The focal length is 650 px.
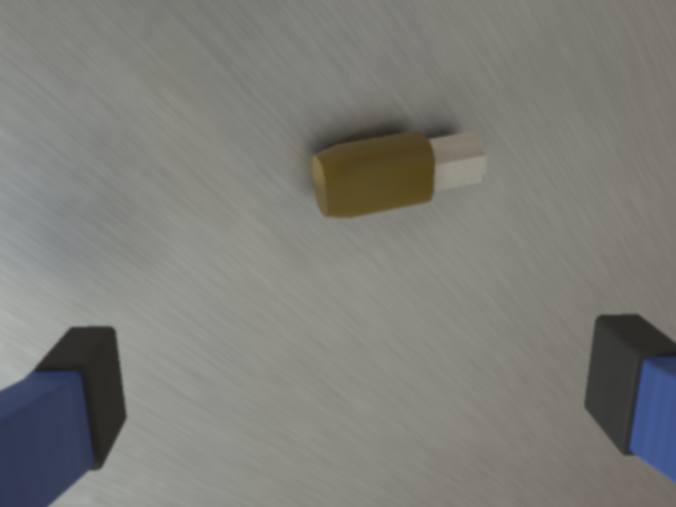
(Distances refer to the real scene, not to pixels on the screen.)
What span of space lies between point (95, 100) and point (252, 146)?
0.037 m

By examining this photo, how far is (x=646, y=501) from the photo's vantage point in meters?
0.297

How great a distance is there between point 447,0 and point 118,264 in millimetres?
103

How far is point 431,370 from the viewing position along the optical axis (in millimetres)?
214

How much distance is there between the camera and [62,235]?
6.07 inches

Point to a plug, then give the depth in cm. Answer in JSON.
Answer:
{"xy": [393, 172], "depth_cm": 15.8}

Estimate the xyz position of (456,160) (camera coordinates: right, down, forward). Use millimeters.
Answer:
(30, -23, 164)

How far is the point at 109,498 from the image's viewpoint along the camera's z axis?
0.198m

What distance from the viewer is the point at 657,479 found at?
0.290m

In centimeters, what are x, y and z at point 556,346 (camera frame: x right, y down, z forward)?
(7.6, 3.3, 22.7)

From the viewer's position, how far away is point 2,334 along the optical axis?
16.1cm

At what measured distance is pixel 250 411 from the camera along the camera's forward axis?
0.198m

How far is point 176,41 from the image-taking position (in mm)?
142
